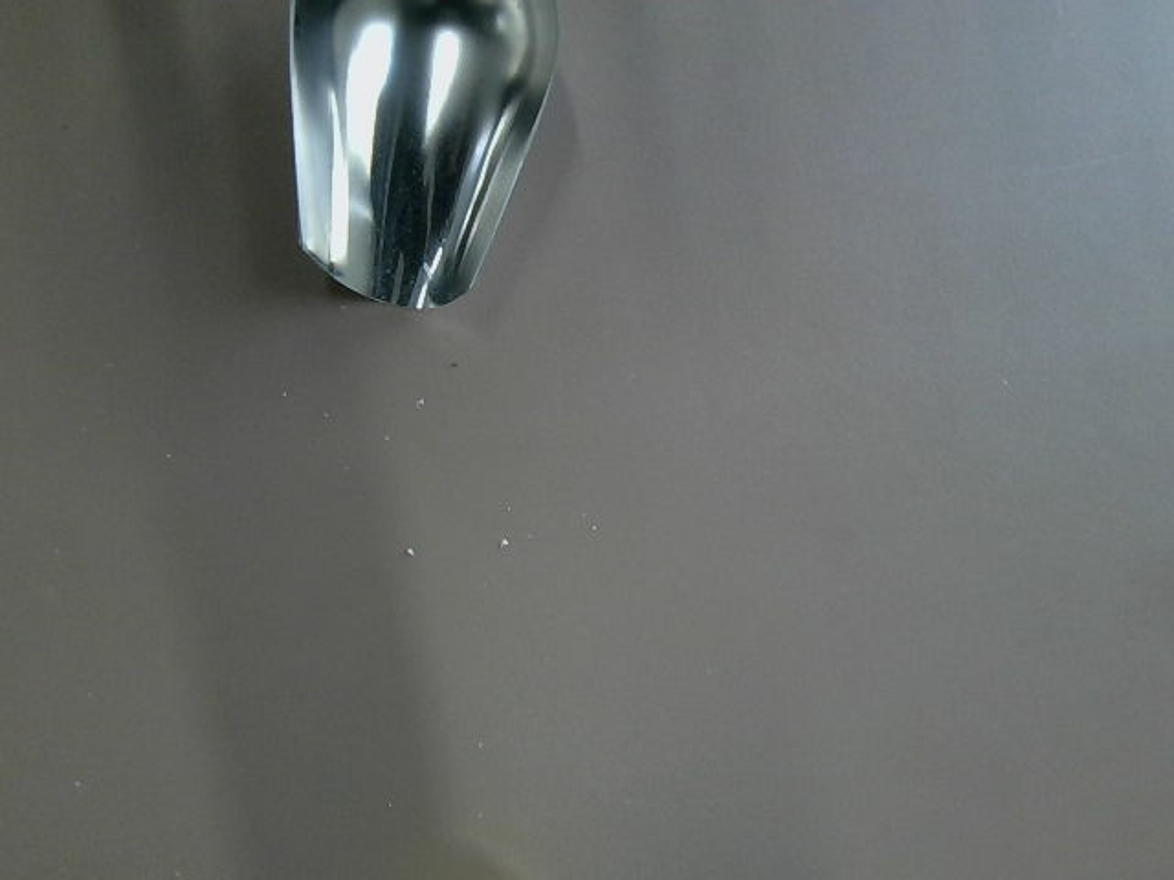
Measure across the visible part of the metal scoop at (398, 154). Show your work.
Physical span ≈ 8.5 cm
Edge pixels: (296, 154), (525, 154)
Span in the image = 525 - 296 = 229 px
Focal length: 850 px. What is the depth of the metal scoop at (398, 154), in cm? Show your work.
Depth = focal length * physical span / span in the image = 850 * 8.5 / 229 = 31.6 cm
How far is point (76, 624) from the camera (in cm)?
35.1
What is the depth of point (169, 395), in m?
0.346
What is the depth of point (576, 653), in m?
0.358
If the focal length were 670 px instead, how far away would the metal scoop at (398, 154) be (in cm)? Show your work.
Depth = focal length * physical span / span in the image = 670 * 8.5 / 229 = 24.9 cm
